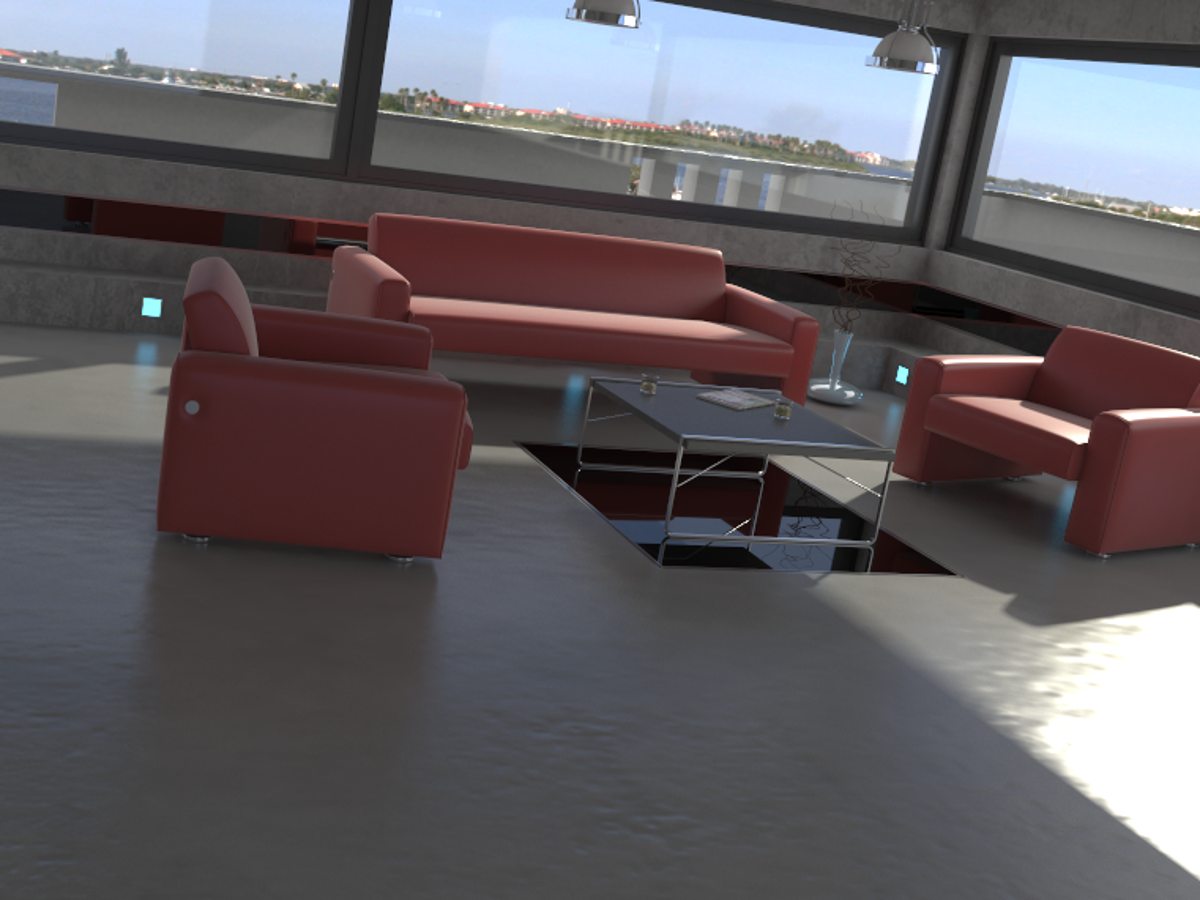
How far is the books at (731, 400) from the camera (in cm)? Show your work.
Edge pixels: (698, 394), (774, 404)
Physical size ≈ 36.2 cm
Size in the image = √((774 − 698)² + (404 − 394)²) = 77 px
Focal length ≈ 1400 px
Depth = focal length × physical size ÷ size in the image = 1400 × 36.2 ÷ 77 = 658.2 cm
